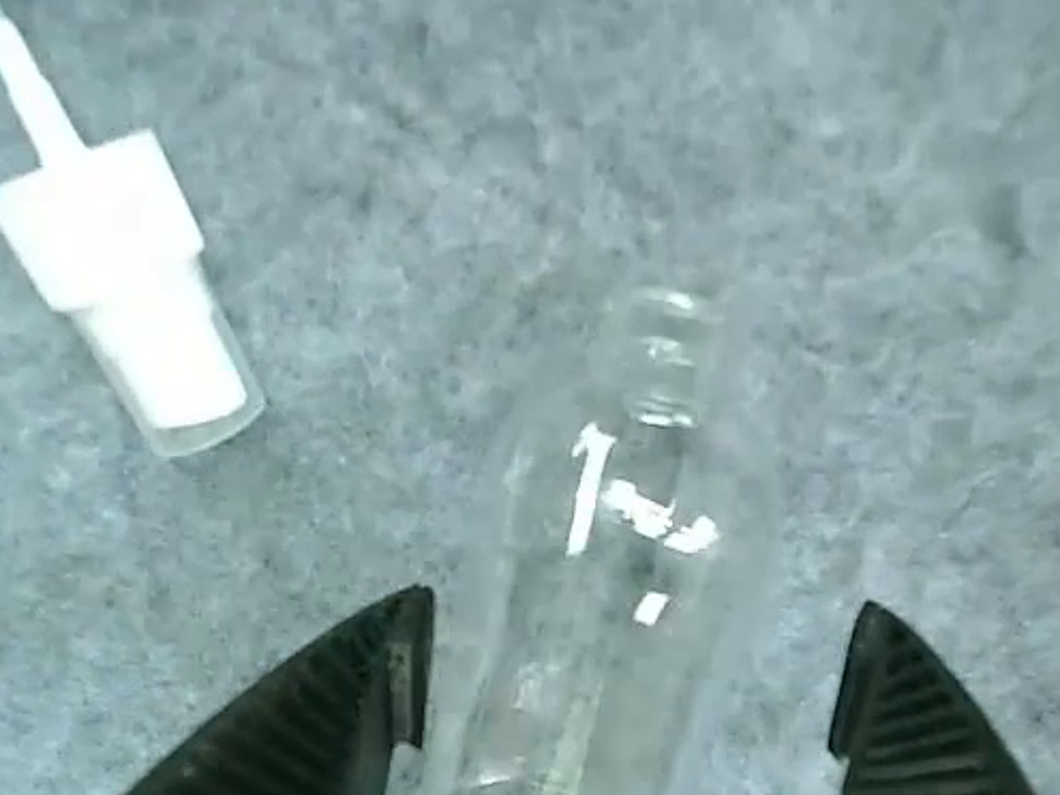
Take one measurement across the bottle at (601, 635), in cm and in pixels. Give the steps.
Physical span ≈ 5.0 cm
Edge pixels: (457, 589), (722, 675)
Span in the image = √((722 − 457)² + (675 − 589)²) = 279 px
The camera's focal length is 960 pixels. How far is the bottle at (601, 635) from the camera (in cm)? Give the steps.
Depth = focal length × physical span / span in the image = 960 × 5.0 / 279 = 17.2 cm
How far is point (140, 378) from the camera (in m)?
0.133
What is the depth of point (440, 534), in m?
0.162
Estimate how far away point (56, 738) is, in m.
0.185
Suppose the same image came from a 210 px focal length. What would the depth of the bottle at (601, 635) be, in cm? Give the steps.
Depth = focal length × physical span / span in the image = 210 × 5.0 / 279 = 3.8 cm
